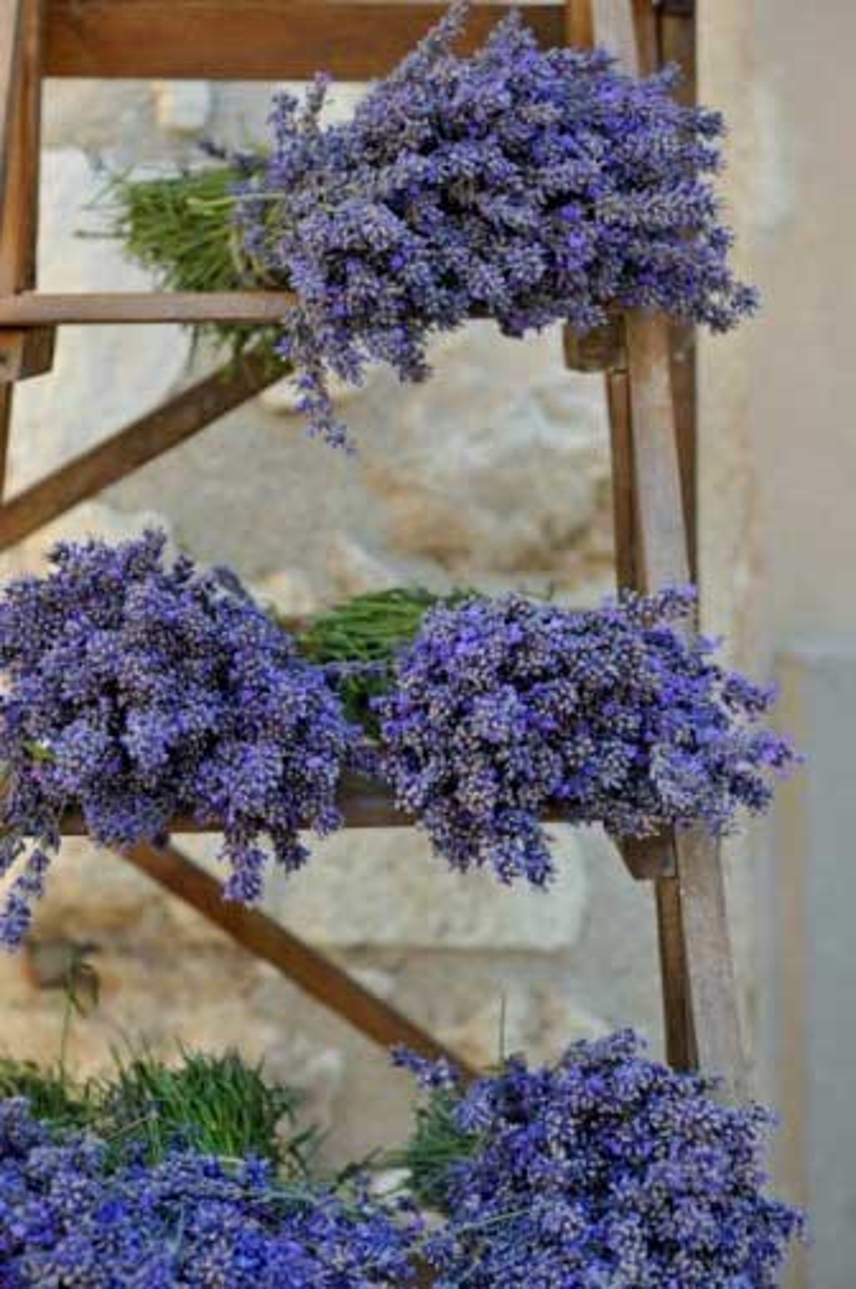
[INFO] the dried lavender bundle at x=569, y=727 depth: 1.7 metres
